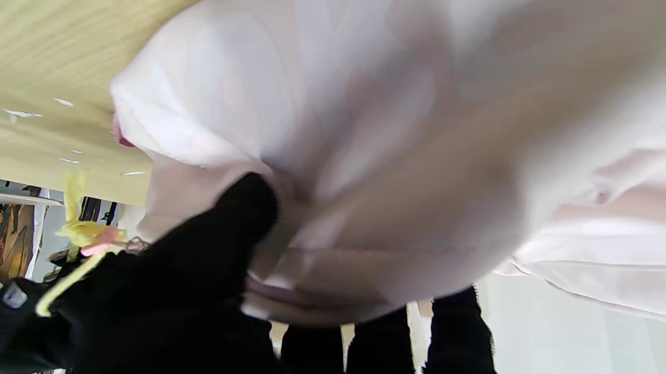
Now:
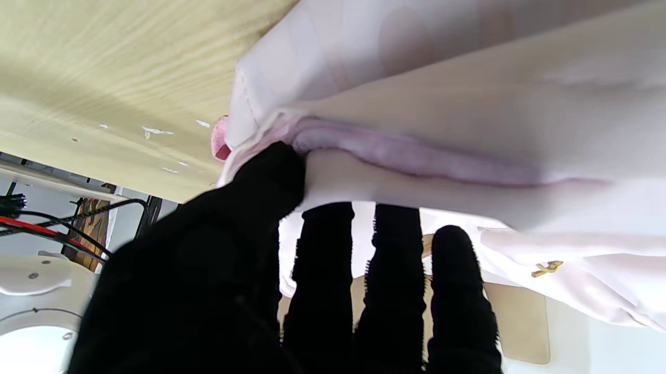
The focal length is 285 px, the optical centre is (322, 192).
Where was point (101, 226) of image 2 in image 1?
[27, 234]
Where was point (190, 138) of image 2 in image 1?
[63, 121]
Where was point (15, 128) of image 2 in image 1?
out of view
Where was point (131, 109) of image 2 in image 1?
out of view
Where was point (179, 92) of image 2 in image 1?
[15, 65]
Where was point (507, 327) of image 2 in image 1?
hidden
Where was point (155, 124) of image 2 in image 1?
[18, 106]
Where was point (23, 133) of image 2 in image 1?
out of view
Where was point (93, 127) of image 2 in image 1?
out of view
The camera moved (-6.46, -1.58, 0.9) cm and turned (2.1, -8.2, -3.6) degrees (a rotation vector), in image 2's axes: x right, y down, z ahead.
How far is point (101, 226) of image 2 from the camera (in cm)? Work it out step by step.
Same point in image 1: (27, 234)
Lens distortion: small
With the camera's turn undone = (27, 234) rotated by (-2.1, 8.2, 3.6) degrees = (98, 224)
Disparity in x = 98 - 101 = -3 px, too small to triangulate
Depth by eye ≈ 220.2 cm
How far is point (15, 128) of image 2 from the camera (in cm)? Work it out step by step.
Same point in image 1: out of view, so can't triangulate
Depth by eye ≈ 38.2 cm
